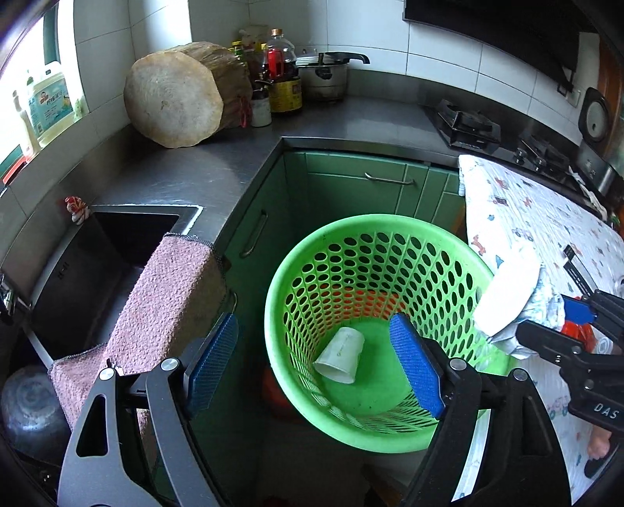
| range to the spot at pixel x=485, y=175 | 15.8 in |
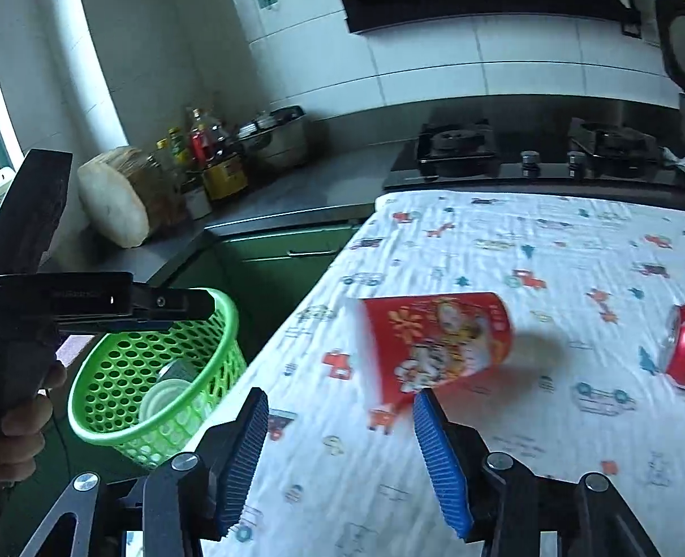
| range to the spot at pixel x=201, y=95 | 43.5 in |
